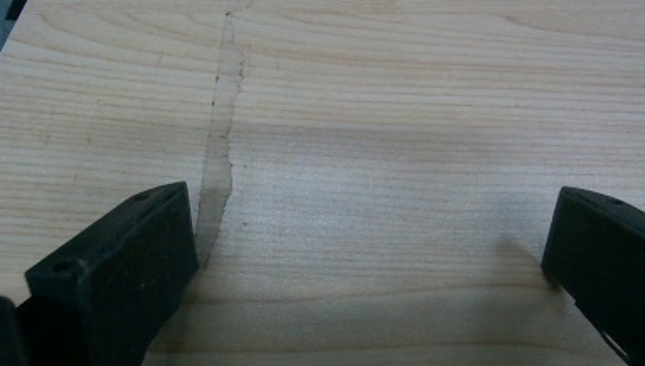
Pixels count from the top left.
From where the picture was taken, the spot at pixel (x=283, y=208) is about 10.8 cm away.
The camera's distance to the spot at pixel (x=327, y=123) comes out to 11.8 cm.
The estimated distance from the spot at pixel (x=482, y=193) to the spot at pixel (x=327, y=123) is 5.2 cm.
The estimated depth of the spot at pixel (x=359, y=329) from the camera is 9.3 cm.
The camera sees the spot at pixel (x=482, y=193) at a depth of 10.7 cm.
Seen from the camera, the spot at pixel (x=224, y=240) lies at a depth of 10.5 cm.
